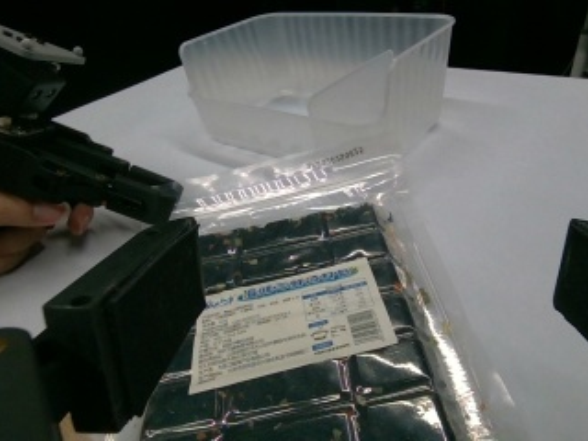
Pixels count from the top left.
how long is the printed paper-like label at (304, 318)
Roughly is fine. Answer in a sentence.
That's around 9 cm.
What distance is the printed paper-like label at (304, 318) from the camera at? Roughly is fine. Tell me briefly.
About 20 cm.
